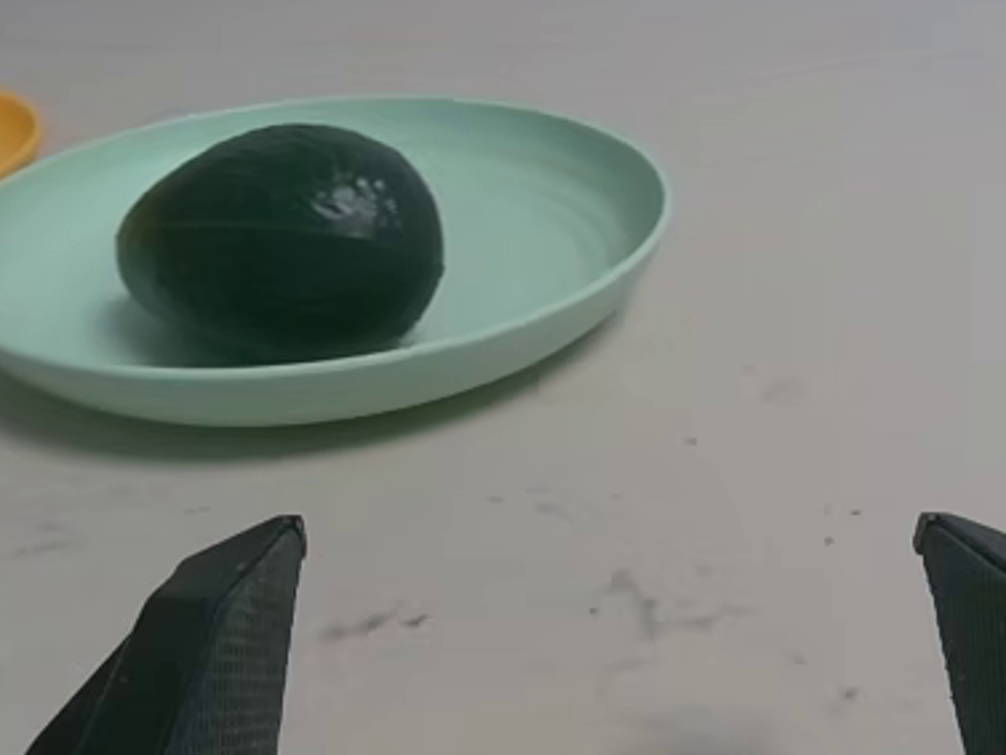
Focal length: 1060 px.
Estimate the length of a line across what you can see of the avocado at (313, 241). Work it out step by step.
Actual size ≈ 7.2 cm
Opposite edges: (118, 253), (440, 234)
Size in the image = sqrt((440 - 118)^2 + (253 - 234)^2) = 323 px
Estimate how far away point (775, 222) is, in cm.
30.9
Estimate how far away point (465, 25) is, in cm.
49.8
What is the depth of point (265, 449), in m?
0.225
